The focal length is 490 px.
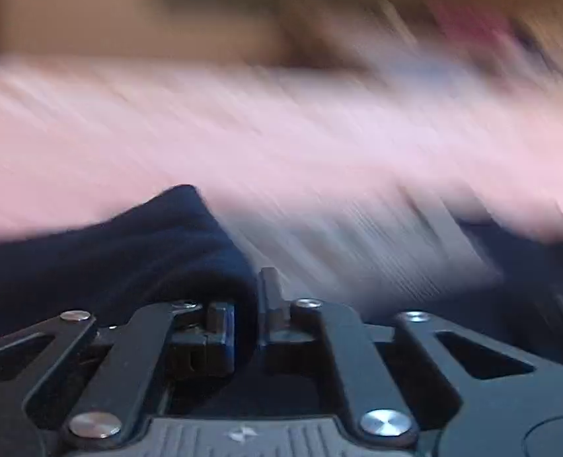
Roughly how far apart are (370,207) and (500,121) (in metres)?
0.359

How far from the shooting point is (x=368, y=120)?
0.544 m

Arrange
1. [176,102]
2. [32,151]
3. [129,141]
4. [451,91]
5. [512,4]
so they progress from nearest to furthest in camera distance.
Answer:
1. [32,151]
2. [129,141]
3. [176,102]
4. [451,91]
5. [512,4]

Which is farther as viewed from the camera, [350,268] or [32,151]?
[32,151]

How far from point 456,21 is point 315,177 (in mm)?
1244

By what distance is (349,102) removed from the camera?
1.933ft

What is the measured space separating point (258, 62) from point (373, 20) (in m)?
0.342

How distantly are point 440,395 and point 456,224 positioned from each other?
0.327m

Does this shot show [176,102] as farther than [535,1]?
No

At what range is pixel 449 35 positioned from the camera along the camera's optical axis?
133.6 centimetres

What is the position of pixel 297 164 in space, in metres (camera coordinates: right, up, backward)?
(0.014, 0.056, -0.426)

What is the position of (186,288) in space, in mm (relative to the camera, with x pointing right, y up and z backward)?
(-26, -17, -136)

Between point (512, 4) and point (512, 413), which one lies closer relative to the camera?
point (512, 413)

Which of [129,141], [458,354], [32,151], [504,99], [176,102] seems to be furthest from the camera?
[504,99]

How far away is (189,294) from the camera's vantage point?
13.5cm

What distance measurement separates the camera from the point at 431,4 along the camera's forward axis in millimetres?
1373

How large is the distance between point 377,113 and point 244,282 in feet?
1.562

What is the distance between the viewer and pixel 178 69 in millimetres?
1265

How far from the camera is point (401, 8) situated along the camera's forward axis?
1.349 m

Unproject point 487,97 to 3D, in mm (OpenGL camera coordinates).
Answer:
(335, 200, -723)

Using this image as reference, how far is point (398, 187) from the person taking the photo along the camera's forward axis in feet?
1.367

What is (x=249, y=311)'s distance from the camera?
0.447 feet

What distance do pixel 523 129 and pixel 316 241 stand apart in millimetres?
444
